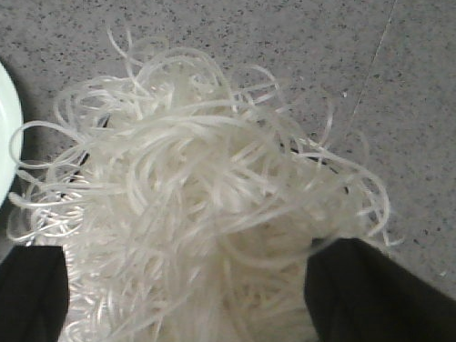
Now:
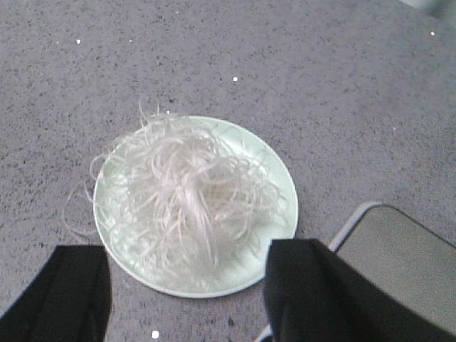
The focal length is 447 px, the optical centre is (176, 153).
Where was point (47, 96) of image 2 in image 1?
out of view
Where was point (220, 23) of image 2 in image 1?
out of view
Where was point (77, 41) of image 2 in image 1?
out of view
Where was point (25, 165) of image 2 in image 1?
out of view
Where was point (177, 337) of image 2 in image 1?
out of view
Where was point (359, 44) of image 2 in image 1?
out of view
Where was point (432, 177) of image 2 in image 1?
[226, 31]
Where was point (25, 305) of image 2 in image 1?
on the gripper
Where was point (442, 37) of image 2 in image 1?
out of view
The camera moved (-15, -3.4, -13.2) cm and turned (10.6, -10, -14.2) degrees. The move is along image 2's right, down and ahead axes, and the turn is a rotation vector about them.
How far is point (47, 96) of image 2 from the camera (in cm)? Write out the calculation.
Same point in image 1: out of view, so can't triangulate
Estimated depth ≈ 48.8 cm
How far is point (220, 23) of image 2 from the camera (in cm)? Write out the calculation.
Same point in image 1: out of view, so can't triangulate
Estimated depth ≈ 56.1 cm
